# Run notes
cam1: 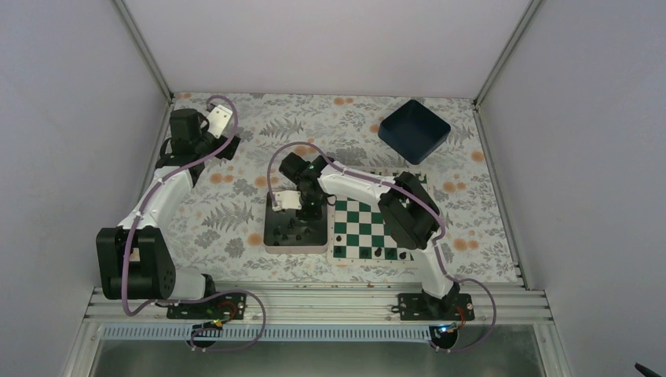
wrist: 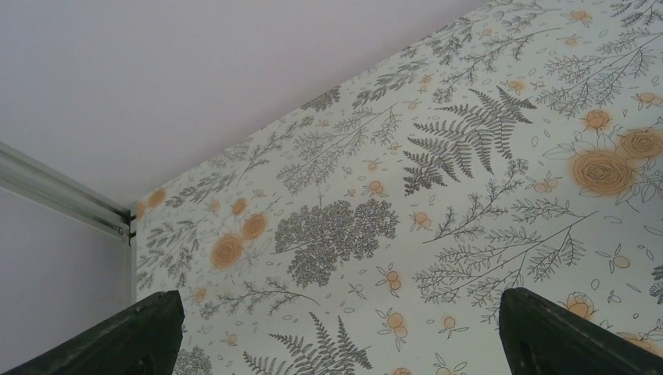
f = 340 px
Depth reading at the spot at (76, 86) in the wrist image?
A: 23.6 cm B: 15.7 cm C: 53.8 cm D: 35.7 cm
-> D
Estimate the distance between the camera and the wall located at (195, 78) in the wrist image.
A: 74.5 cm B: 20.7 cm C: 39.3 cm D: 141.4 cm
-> C
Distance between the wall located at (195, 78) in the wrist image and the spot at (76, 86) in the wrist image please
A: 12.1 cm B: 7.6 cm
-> A
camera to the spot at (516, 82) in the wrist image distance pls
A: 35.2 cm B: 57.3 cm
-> A
